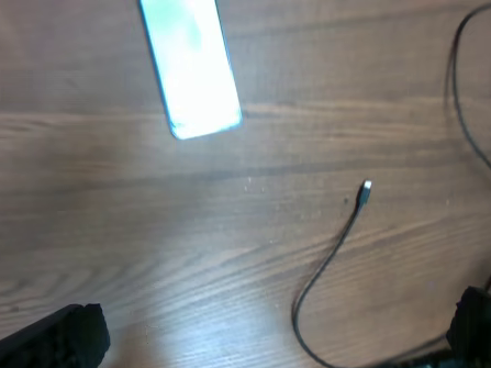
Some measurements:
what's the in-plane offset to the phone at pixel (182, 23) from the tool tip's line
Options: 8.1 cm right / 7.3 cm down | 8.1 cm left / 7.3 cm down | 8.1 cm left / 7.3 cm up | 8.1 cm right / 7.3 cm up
8.1 cm left / 7.3 cm up
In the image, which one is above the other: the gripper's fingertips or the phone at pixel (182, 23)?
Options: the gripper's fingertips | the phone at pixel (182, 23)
the phone at pixel (182, 23)
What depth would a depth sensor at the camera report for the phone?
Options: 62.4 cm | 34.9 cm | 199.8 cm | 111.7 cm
34.9 cm
